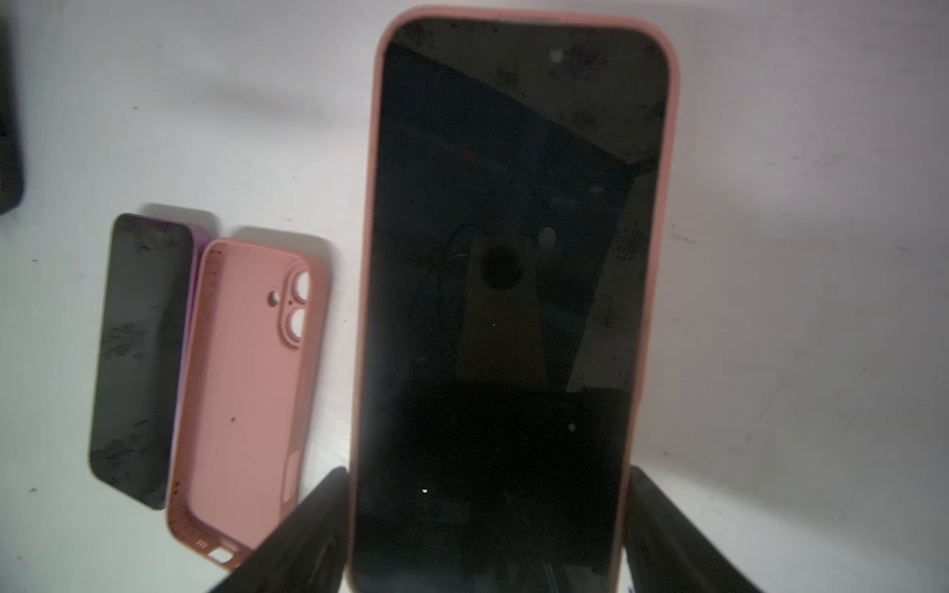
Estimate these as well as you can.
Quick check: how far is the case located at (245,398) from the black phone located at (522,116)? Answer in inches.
Roughly 7.2 inches.
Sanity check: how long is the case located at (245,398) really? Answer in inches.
Roughly 6.2 inches.
